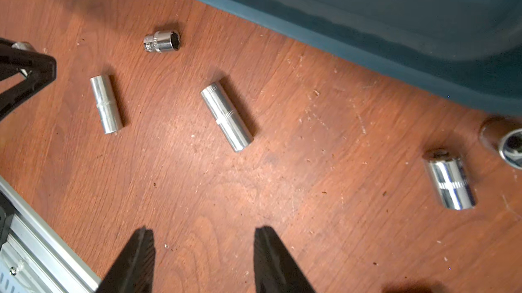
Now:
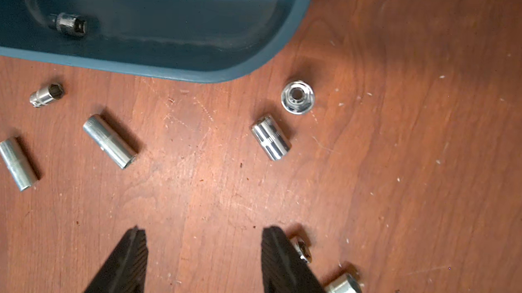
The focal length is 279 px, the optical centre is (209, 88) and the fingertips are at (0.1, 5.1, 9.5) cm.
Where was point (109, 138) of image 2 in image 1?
[228, 113]
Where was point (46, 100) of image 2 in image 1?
[164, 48]
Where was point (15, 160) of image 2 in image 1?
[105, 100]
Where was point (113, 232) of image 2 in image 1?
[193, 208]
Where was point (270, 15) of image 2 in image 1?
[514, 43]
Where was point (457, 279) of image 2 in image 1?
out of view
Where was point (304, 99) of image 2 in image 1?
out of view
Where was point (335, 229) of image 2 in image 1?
out of view
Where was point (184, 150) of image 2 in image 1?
[313, 153]
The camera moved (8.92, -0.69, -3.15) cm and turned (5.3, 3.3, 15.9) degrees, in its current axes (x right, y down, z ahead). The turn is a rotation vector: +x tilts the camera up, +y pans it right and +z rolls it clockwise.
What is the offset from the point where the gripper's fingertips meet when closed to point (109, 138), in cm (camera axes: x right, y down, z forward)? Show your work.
Same point in image 1: (228, 113)
Lens distortion: small
With the camera's turn undone = (228, 113) rotated by (-5.3, -3.3, -15.9) degrees = (222, 135)
Shift in x = 222 - 109 = 113 px
Pixels from centre = 222 - 209 = 13 px
Depth = (focal length * move right - pixels from centre * move ahead) / shift = (279 * 8.92 - 13 * (-3.15)) / 113 = (2488.68 - (-40.95)) / 113 = 2529.63 / 113 = 22.4 cm
Right of the camera ≈ -8.0 cm
Down from the camera ≈ 3.7 cm
Offset = (right, down, depth) - fingertips = (-8.0, 3.7, 22.4) - (0.1, 5.1, 9.5) = (-8.1, -1.4, 12.9) cm
Would closing now pinch that exact spot? no
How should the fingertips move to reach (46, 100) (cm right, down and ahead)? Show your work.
Same point in image 1: (164, 48)
Lens distortion: small
With the camera's turn undone = (164, 48) rotated by (-5.3, -3.3, -15.9) degrees = (142, 90)
Shift in x = 142 - 46 = 96 px
Pixels from centre = 142 - 209 = -67 px
Depth = (focal length * move right - pixels from centre * move ahead) / shift = (279 * 8.92 - (-67) * (-3.15)) / 96 = (2488.68 - 211.05) / 96 = 2277.63 / 96 = 23.7 cm
Right of the camera = (x - centre x) * depth / focal length = (46 - 209) * 23.7 / 279 = -13.8 cm
Down from the camera = (y - centre y) * depth / focal length = (100 - 88) * 23.7 / 279 = 1.0 cm
Offset = (right, down, depth) - fingertips = (-13.8, 1.0, 23.7) - (0.1, 5.1, 9.5) = (-13.9, -4.1, 14.2) cm
Would closing now pinch that exact spot? no
